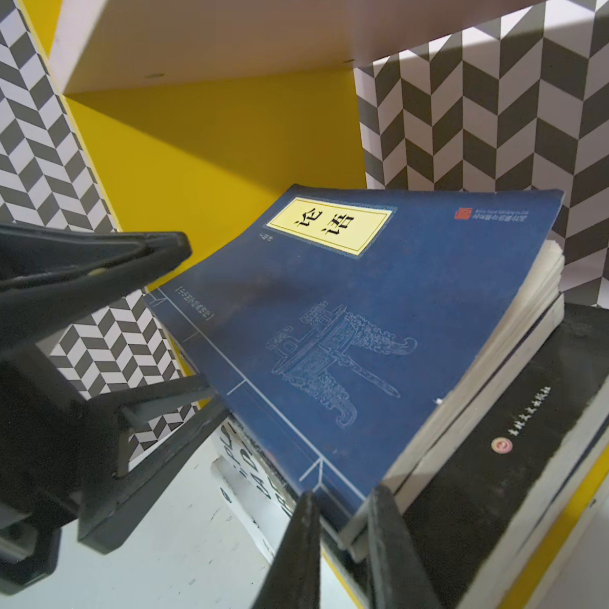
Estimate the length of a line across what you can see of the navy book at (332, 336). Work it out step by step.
Physical size ≈ 14.9 cm
Edge pixels: (234, 416), (508, 193)
Size in the image = sqrt((508 - 234)^2 + (416 - 193)^2) = 353 px
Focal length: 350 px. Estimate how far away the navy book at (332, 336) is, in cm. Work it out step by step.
Depth = focal length * physical size / size in the image = 350 * 14.9 / 353 = 14.8 cm
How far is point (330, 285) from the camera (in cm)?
15.8
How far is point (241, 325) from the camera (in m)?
0.157
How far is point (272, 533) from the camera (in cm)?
18.1
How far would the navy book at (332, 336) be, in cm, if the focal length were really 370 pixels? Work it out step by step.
Depth = focal length * physical size / size in the image = 370 * 14.9 / 353 = 15.6 cm
